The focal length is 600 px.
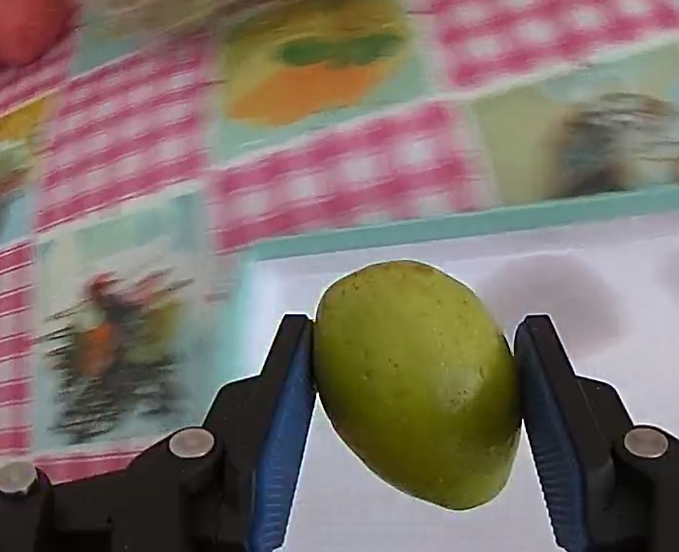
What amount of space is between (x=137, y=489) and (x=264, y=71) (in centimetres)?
26.9

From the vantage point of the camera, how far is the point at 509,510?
7.67 inches

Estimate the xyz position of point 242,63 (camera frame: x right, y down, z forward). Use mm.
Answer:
(-56, -116, 313)

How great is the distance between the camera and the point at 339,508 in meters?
0.215

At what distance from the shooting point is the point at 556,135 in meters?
0.236

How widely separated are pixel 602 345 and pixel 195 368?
170mm

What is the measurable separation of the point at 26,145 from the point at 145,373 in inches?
7.71

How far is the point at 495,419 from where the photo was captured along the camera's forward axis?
10.3cm

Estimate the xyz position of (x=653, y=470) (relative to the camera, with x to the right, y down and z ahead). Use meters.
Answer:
(0.040, 0.027, 0.068)

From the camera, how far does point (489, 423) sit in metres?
0.102

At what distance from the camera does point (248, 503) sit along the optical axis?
0.074m

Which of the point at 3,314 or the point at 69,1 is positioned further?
the point at 69,1

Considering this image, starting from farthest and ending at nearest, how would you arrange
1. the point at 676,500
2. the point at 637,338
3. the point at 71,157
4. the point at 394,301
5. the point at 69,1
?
1. the point at 69,1
2. the point at 71,157
3. the point at 637,338
4. the point at 394,301
5. the point at 676,500

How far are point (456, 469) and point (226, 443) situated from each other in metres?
0.045

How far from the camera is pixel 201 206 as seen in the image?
28.5 cm

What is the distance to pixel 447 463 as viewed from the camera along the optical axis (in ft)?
0.341

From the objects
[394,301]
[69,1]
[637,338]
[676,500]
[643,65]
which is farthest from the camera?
[69,1]

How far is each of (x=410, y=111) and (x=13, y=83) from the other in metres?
0.333

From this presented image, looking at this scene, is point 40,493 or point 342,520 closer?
point 40,493

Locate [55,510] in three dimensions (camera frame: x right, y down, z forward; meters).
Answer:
(-0.041, 0.035, 0.074)

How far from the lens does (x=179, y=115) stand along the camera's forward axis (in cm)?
31.0

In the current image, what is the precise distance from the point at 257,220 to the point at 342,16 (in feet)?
0.411

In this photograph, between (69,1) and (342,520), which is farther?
(69,1)
